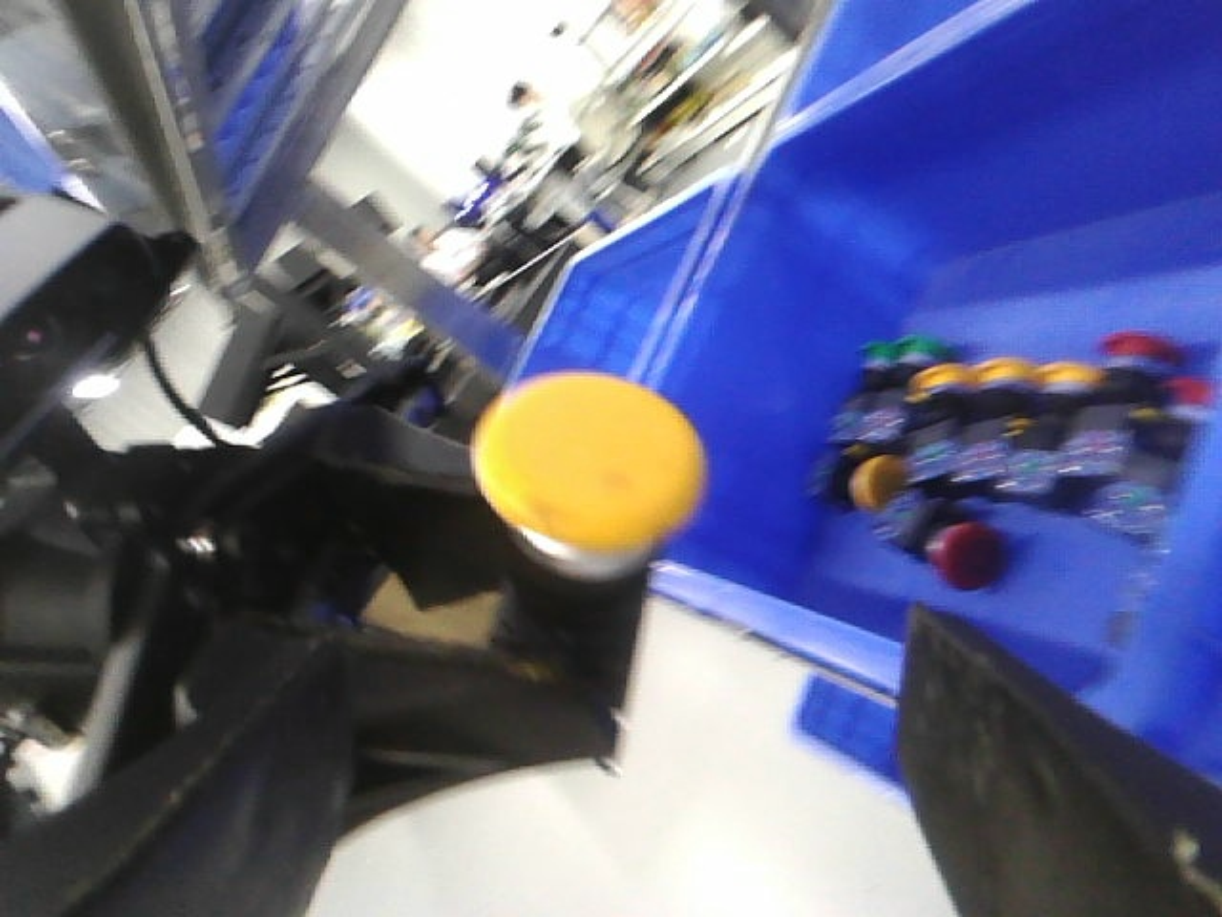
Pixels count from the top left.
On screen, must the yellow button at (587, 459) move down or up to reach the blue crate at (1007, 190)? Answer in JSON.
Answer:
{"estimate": "up"}
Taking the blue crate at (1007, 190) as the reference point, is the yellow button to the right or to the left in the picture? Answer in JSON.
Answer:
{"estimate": "left"}
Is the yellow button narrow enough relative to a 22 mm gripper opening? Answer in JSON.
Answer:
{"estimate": false}
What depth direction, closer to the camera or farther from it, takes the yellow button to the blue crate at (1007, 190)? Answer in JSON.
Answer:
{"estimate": "farther"}
